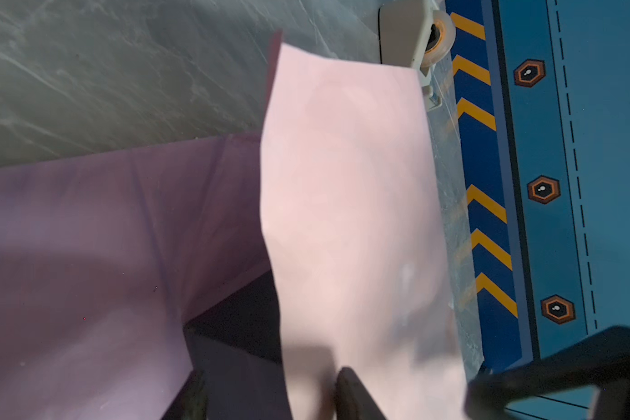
Query: How much should the end effector move right or left, up or down, and forward or back to get to the paper @ (333, 326)? Round it.
Result: right: 2 centimeters; up: 1 centimeter; forward: 1 centimeter
